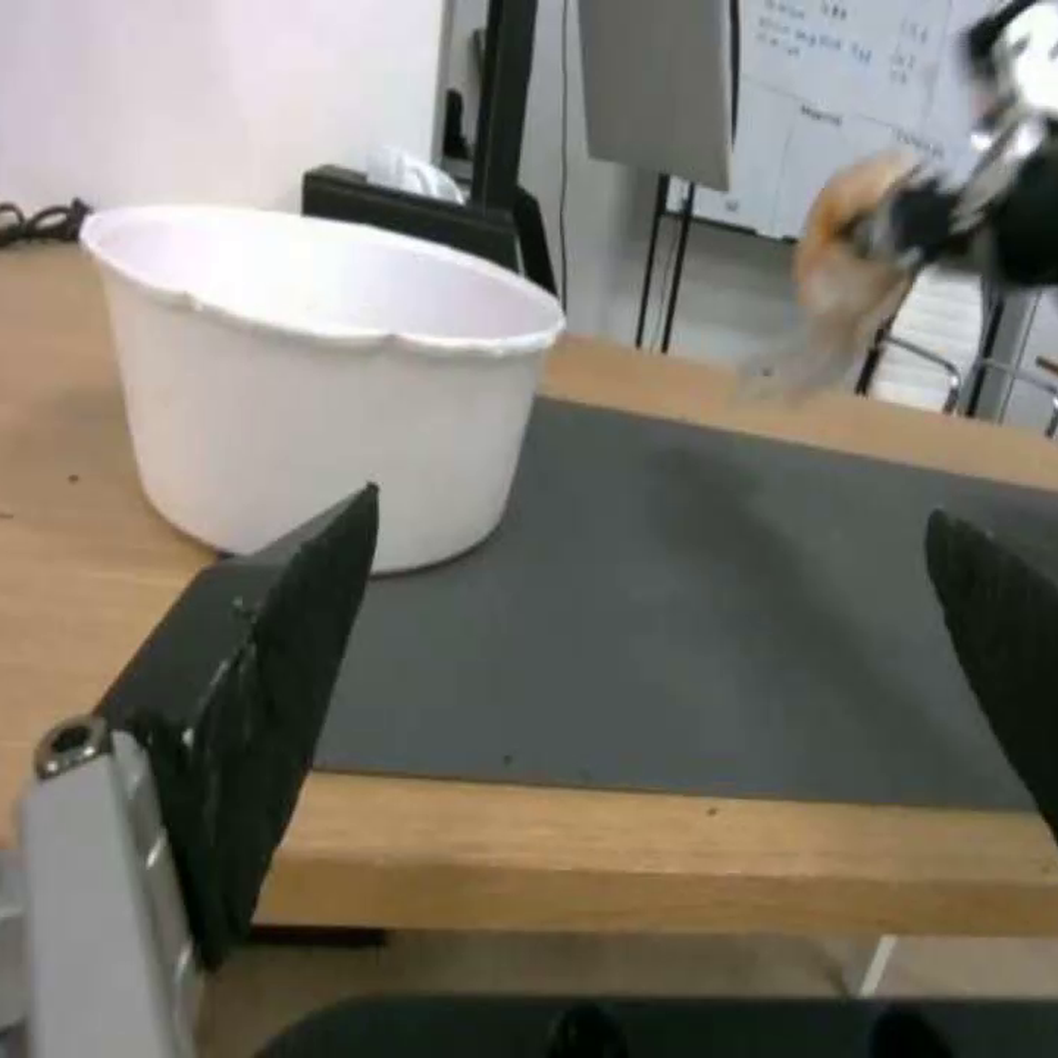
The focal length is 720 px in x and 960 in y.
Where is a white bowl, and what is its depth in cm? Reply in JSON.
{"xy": [315, 397], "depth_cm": 28.0}
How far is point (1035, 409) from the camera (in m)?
3.21
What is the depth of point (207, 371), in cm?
27.6
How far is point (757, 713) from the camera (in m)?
0.32
